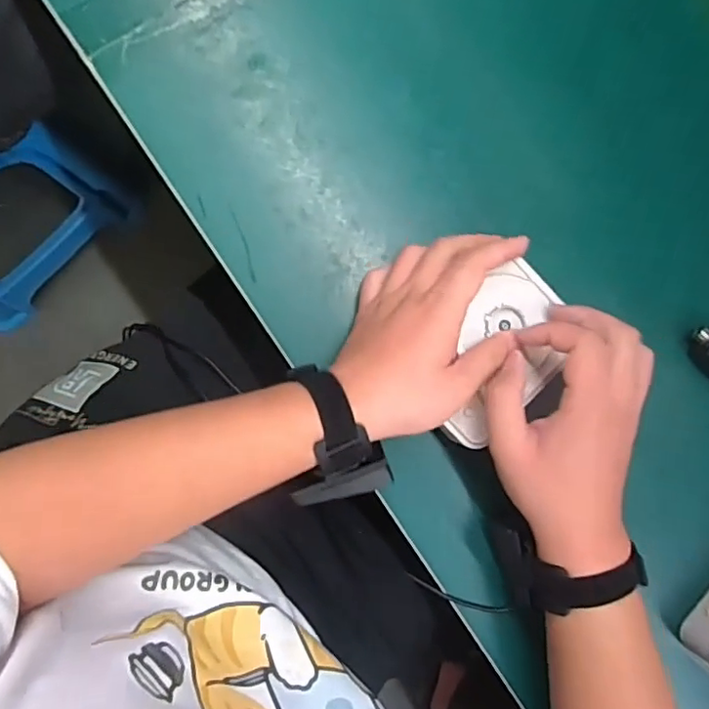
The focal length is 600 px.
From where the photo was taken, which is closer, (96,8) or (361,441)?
(361,441)

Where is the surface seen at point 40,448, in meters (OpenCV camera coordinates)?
(-0.187, 0.057, 0.366)

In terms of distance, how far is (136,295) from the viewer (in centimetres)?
117.7

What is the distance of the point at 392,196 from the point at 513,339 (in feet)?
0.491

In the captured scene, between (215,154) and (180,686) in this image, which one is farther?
(215,154)

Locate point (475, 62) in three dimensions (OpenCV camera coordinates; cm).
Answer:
(9.7, -23.0, 48.5)

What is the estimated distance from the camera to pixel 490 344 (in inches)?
16.48

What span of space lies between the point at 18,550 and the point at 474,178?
41.5 cm

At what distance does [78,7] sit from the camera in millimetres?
462

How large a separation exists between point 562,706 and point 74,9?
620 millimetres

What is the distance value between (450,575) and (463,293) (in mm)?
229

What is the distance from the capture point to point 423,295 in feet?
1.306

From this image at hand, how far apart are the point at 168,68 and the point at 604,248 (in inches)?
14.45

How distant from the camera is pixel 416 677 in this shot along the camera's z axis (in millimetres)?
1120

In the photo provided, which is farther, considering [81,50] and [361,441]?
[81,50]

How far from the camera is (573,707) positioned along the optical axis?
0.414 m

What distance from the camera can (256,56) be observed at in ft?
1.534

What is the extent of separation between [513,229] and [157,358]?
13.30 inches

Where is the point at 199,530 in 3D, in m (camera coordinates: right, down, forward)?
(-0.121, 0.140, 0.475)

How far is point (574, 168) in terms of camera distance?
1.609 feet

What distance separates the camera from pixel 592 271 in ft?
1.638
